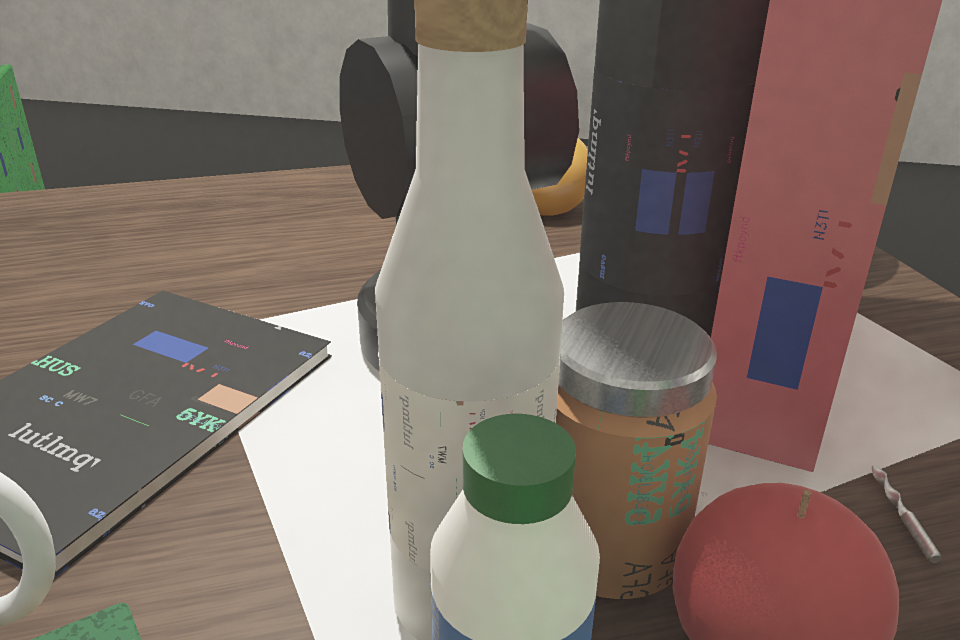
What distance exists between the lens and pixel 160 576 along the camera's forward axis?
339 mm

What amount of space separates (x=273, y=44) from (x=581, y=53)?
1383 mm

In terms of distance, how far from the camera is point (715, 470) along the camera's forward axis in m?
0.40

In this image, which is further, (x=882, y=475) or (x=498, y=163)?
(x=882, y=475)

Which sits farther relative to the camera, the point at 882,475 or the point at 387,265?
the point at 882,475

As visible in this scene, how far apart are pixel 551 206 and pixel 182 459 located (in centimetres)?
35.2

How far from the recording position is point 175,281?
0.56 m

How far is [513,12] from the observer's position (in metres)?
0.21

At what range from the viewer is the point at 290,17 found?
12.000 ft

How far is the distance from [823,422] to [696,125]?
158 millimetres

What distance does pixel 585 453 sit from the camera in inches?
11.57

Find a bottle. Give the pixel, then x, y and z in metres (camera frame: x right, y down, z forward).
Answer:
[515, 540], at (0.009, 0.057, 0.215)

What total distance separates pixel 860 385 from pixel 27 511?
0.41 meters

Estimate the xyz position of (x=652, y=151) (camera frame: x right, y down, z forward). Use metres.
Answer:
(0.089, -0.087, 0.429)

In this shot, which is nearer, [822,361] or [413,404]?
[413,404]

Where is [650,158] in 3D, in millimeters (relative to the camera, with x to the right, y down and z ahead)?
(89, -84, 431)

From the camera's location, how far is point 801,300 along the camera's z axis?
1.184ft

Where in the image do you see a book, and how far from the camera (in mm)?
[137, 411], 418 mm

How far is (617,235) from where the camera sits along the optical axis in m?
0.46
